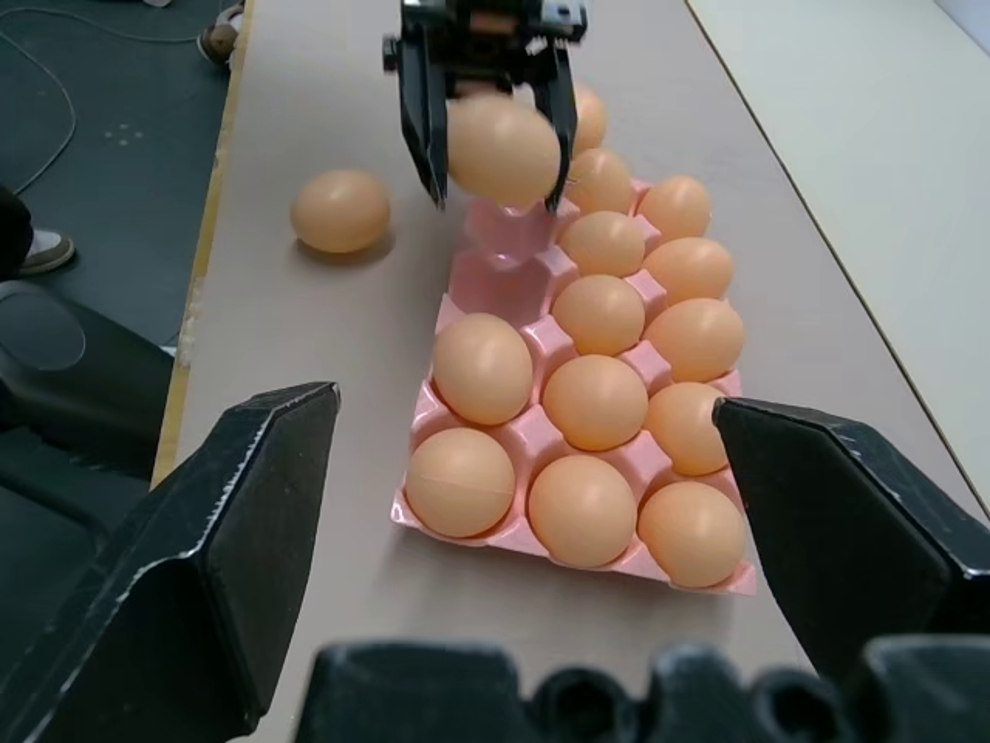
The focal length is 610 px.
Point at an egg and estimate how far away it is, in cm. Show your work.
Position in the image: (582, 503)
Edge pixels: (549, 466), (617, 556)
Size in pixels = sqrt((617 - 549)^2 + (556 - 466)^2) = 113 px
Real size: about 3.9 cm
Depth = focal length * real size / size in pixels = 610 * 3.9 / 113 = 21.1 cm
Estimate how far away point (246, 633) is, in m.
0.064
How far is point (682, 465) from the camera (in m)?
0.240
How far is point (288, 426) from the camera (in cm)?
7.7
